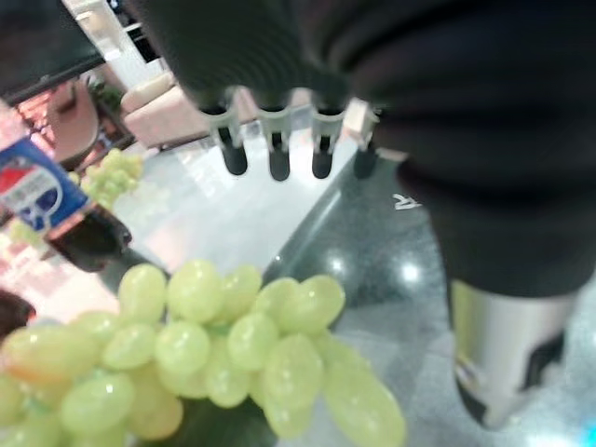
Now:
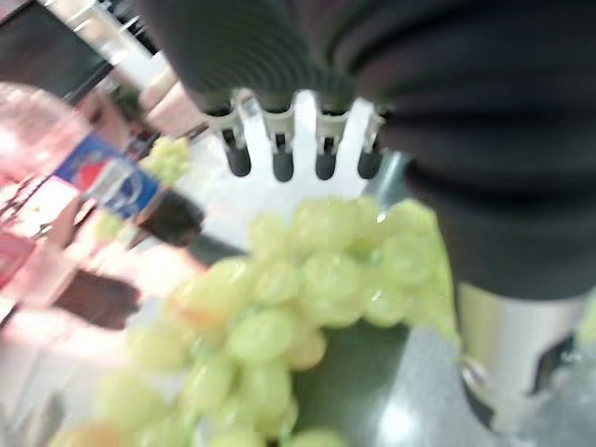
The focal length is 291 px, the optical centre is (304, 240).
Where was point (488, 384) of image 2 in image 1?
on the gripper
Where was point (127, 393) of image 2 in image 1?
out of view
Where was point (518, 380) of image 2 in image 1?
on the gripper
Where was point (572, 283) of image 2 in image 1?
on the gripper
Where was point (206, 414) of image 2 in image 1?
out of view
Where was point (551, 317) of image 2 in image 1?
on the gripper
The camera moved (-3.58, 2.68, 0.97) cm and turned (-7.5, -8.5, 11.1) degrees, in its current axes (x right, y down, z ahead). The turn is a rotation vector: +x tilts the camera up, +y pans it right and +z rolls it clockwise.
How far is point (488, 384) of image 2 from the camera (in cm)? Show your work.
In image 1: it moves with the camera, so can't triangulate
Depth: about 8.0 cm
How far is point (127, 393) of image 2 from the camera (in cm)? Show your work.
In image 1: out of view, so can't triangulate
Depth: about 11.7 cm
